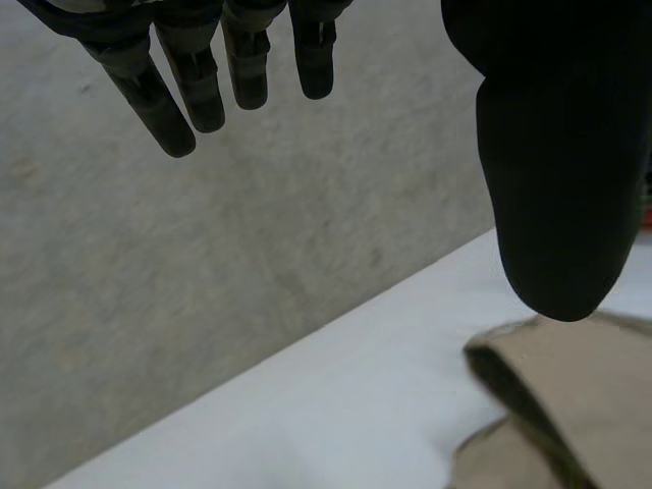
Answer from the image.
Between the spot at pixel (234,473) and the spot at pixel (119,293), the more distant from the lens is the spot at pixel (119,293).
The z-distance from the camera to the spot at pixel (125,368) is 60.1cm.
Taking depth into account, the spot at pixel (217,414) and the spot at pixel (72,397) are 21.2cm apart.
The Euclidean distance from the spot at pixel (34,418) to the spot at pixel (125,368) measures 12.9cm.
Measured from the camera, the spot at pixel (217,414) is 57.2cm away.
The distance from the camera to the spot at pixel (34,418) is 55.6cm.
